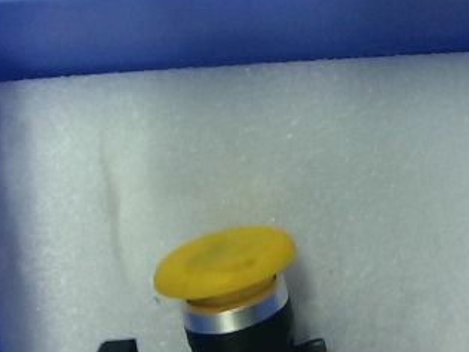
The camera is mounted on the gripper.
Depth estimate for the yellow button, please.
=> 18.1 cm
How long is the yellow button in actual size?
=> 3.8 cm
